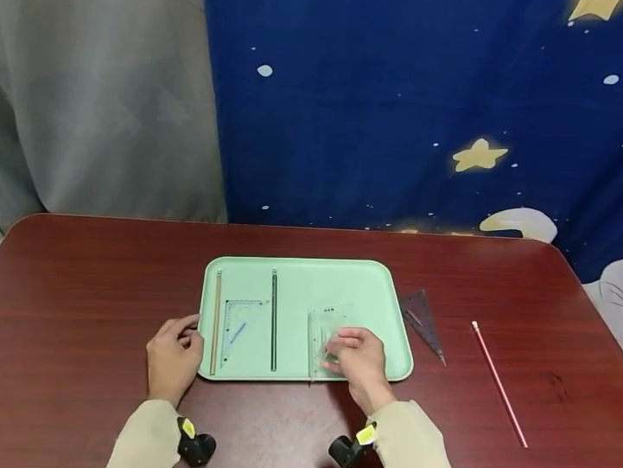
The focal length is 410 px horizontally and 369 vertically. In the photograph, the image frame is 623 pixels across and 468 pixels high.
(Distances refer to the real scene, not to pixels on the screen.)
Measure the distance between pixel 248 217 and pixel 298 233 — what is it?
9.6cm

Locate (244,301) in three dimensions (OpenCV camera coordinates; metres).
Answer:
(-0.103, 0.114, 0.626)

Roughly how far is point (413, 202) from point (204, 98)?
390 mm

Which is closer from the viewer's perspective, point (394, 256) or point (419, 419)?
point (419, 419)

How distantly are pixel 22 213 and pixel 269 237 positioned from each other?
0.438 meters

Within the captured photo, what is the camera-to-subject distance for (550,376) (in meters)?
0.613

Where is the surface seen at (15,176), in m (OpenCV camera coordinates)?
(-0.495, -0.106, 0.650)

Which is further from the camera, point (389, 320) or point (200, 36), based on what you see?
point (389, 320)

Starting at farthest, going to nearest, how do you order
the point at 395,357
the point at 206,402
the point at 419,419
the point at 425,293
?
the point at 425,293 → the point at 395,357 → the point at 206,402 → the point at 419,419

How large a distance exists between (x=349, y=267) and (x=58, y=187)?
1.667 feet

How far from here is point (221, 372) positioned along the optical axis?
1.819ft

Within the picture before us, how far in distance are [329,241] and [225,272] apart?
0.196 meters

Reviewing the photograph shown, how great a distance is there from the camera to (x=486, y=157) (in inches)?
24.54

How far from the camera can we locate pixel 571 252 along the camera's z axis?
77.6 centimetres

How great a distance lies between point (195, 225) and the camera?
28.37 inches

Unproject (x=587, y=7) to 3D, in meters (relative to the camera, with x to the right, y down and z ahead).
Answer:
(0.302, -0.276, 0.452)

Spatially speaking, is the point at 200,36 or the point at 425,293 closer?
the point at 200,36

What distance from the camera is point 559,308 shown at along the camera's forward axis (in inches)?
27.69

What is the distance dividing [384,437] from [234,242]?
40.9 centimetres

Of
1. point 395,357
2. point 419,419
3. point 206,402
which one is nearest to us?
point 419,419

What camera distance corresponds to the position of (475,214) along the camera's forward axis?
747mm

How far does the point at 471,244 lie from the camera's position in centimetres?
78.2

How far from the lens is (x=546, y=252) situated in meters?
0.787
